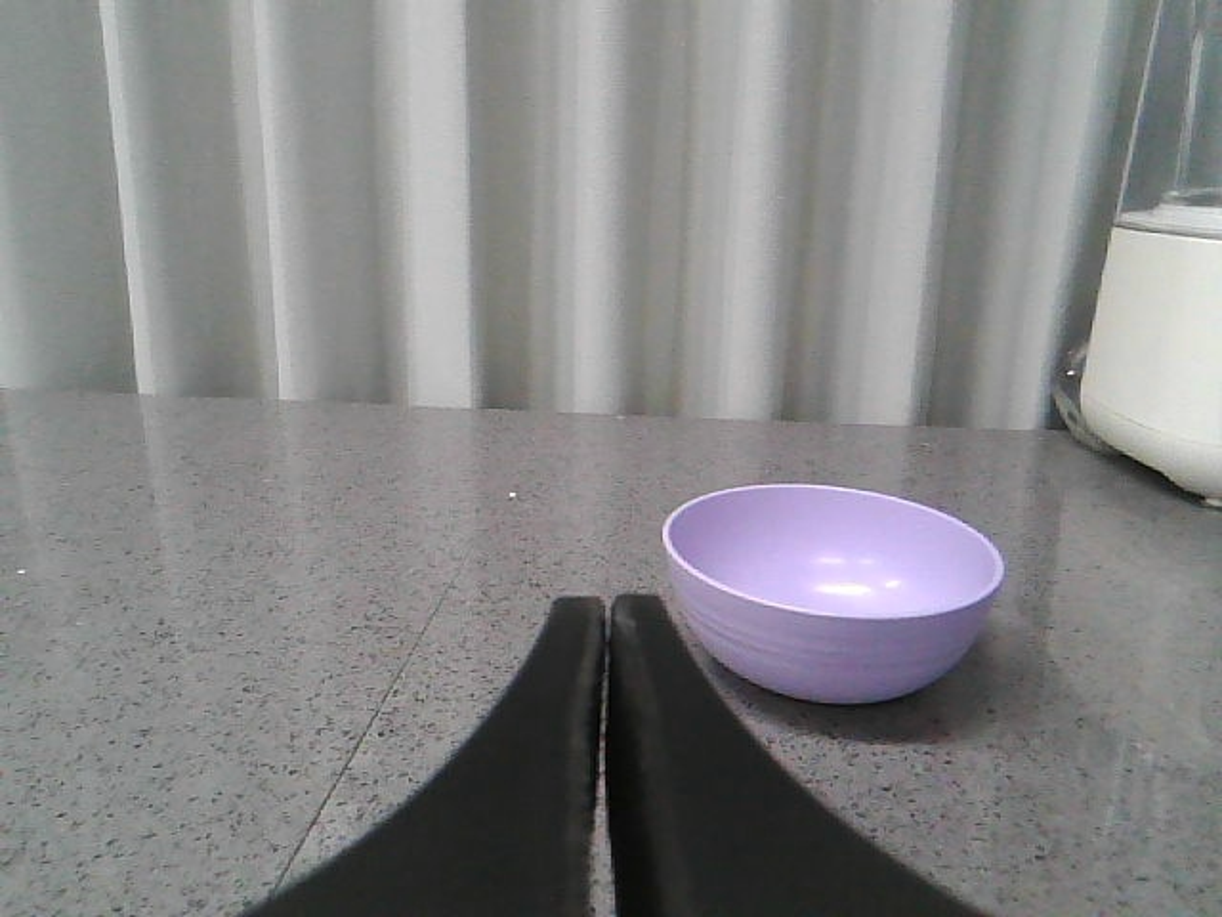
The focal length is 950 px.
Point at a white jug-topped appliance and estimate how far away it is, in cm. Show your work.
Position in the image: (1152, 381)
Edges: (1151, 50), (1151, 465)
Size in pixels = 465 - 50 = 415 px
Physical size ≈ 27.9 cm
Depth = focal length × physical size / size in pixels = 950 × 27.9 / 415 = 63.9 cm
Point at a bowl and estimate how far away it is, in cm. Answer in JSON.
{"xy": [829, 593], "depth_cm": 43.5}
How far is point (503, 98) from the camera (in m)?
0.755
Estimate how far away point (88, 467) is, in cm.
64.9
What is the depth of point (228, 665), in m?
0.403
